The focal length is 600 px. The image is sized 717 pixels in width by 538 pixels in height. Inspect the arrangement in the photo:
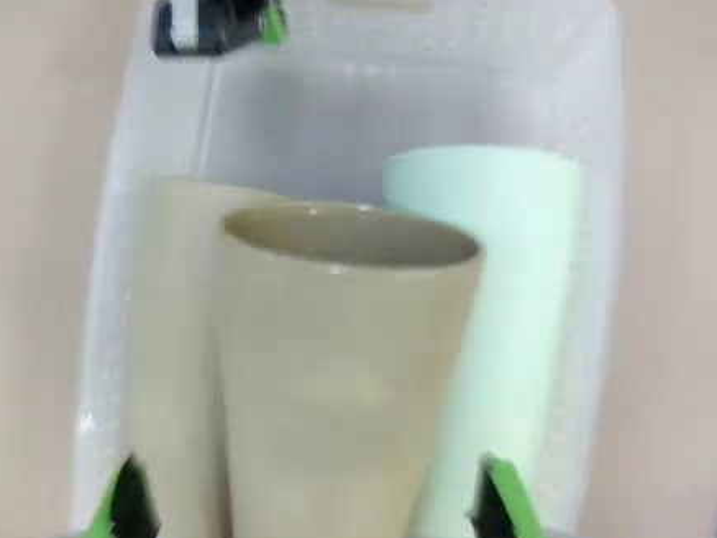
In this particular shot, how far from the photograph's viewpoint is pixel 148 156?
10.30 inches

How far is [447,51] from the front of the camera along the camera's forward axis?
0.303 meters

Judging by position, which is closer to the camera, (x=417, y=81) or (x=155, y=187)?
(x=155, y=187)

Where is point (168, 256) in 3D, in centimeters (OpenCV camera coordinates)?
(-7.3, -0.5, 22.2)

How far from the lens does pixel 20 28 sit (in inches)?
13.32

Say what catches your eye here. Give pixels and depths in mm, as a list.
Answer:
- top tan cup (337, 373): 170 mm
- green cup (494, 323): 219 mm

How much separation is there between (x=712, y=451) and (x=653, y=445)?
41mm

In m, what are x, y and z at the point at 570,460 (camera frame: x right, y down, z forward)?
(0.096, 0.084, 0.247)

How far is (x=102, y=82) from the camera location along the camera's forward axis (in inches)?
12.96

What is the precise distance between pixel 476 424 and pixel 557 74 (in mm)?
203

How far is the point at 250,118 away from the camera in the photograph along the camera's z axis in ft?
1.052

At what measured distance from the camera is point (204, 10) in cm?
19.5

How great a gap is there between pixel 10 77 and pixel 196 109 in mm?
143

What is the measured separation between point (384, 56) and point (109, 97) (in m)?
0.165

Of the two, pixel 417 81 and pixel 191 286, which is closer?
pixel 191 286

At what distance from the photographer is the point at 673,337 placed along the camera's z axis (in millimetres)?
297

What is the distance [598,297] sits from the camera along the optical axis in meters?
0.253

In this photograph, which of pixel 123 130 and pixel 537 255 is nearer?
pixel 537 255
